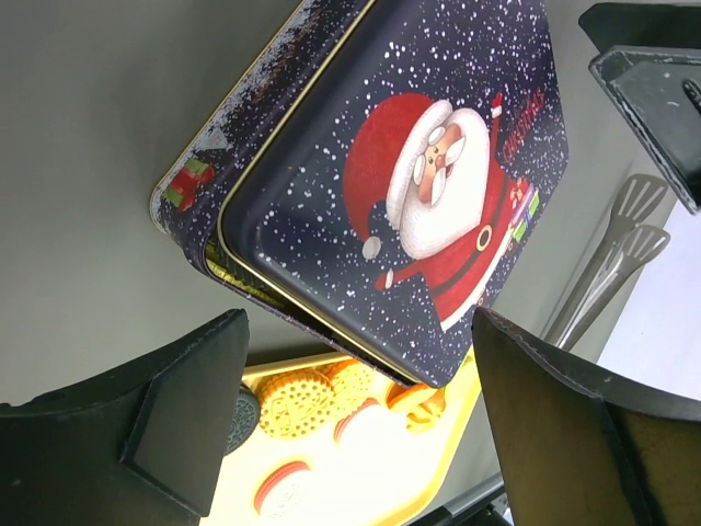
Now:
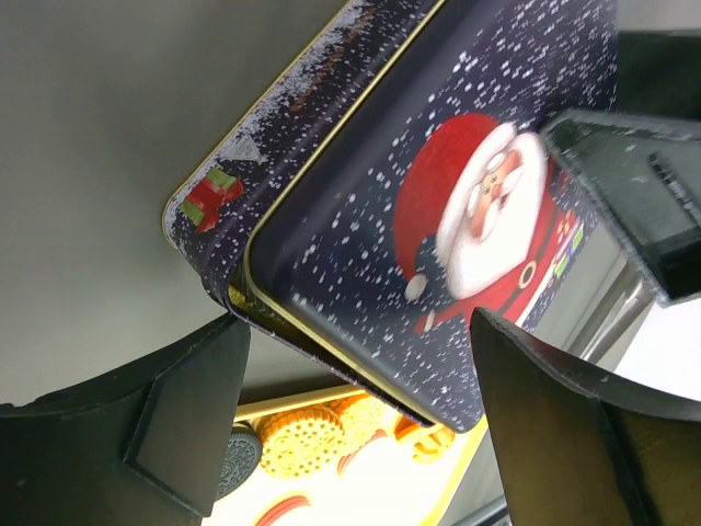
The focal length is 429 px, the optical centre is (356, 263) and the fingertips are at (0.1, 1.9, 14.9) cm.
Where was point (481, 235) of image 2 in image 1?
[430, 200]
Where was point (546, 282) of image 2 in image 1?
[505, 245]
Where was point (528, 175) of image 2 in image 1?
[471, 146]
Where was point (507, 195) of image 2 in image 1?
[452, 164]
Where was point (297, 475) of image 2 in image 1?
[294, 435]
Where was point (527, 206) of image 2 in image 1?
[475, 174]
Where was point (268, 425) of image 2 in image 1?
[265, 388]
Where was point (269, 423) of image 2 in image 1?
[266, 386]
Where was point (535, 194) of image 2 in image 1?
[481, 163]
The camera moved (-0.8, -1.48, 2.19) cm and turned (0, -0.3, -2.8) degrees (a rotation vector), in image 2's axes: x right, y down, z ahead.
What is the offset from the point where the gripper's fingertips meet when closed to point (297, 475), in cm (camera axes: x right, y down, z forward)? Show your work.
Same point in image 1: (294, 435)
Lens distortion: small
With the camera's turn undone = (294, 435) rotated by (0, 0.3, 2.8) degrees = (288, 432)
Parallax in y = 432 - 475 = -43 px
Pixels from centre = 432 - 263 = 169 px
Depth = (focal length * move down - pixels from centre * move ahead) / parallax = (429 * (-1.48) - 169 * 2.19) / (-43) = (-634.92 - 370.11) / (-43) = -1005.03 / (-43) = 23.4 cm
Right of the camera = (x - centre x) * depth / focal length = (297 - 356) * 23.4 / 429 = -3.2 cm
Down from the camera = (y - centre y) * depth / focal length = (475 - 263) * 23.4 / 429 = 11.6 cm
Offset = (right, down, depth) - fingertips = (-3.2, 11.6, 23.4) - (0.1, 1.9, 14.9) = (-3.3, 9.7, 8.5) cm
Between the fingers? no
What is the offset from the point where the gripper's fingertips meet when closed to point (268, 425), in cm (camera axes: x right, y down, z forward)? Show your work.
Same point in image 1: (265, 388)
Lens distortion: small
With the camera's turn undone = (265, 388) rotated by (0, 0.3, 2.8) degrees = (261, 383)
Parallax in y = 383 - 425 = -42 px
Pixels from centre = 383 - 263 = 120 px
Depth = (focal length * move down - pixels from centre * move ahead) / parallax = (429 * (-1.48) - 120 * 2.19) / (-42) = (-634.92 - 262.8) / (-42) = -897.72 / (-42) = 21.4 cm
Right of the camera = (x - centre x) * depth / focal length = (268 - 356) * 21.4 / 429 = -4.4 cm
Down from the camera = (y - centre y) * depth / focal length = (425 - 263) * 21.4 / 429 = 8.1 cm
Offset = (right, down, depth) - fingertips = (-4.4, 8.1, 21.4) - (0.1, 1.9, 14.9) = (-4.5, 6.2, 6.5) cm
Between the fingers? no
